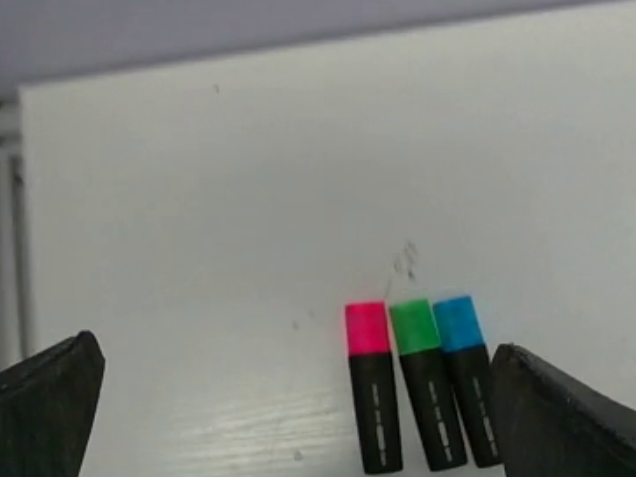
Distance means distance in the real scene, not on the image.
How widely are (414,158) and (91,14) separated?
0.23 m

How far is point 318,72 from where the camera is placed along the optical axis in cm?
50.1

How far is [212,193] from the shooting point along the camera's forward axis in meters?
0.47

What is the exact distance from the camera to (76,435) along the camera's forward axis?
13.5 cm

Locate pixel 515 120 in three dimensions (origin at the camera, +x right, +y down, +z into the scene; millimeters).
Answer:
(140, -84, 490)

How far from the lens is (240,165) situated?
18.80 inches

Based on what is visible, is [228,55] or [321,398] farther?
[228,55]

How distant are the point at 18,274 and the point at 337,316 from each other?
0.21m

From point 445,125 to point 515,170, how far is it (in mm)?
58

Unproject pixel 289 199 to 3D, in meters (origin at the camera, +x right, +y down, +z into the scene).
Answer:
(-0.019, -0.026, 0.470)

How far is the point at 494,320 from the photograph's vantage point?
0.45 m

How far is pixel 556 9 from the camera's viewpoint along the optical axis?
1.704 ft

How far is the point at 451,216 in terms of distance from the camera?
1.533 ft

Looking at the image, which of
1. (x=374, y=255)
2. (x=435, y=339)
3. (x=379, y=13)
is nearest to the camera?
(x=435, y=339)

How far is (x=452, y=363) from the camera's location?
0.42 metres

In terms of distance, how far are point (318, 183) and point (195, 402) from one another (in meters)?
0.17

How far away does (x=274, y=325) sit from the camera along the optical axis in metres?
0.44

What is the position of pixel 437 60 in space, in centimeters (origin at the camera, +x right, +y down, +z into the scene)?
(8.7, -12.9, 50.5)

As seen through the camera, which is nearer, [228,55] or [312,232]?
[312,232]

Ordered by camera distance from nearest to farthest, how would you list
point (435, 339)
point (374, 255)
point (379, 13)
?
point (435, 339) → point (374, 255) → point (379, 13)

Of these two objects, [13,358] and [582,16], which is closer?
[13,358]

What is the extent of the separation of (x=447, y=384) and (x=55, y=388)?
327mm

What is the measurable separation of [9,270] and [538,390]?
423mm
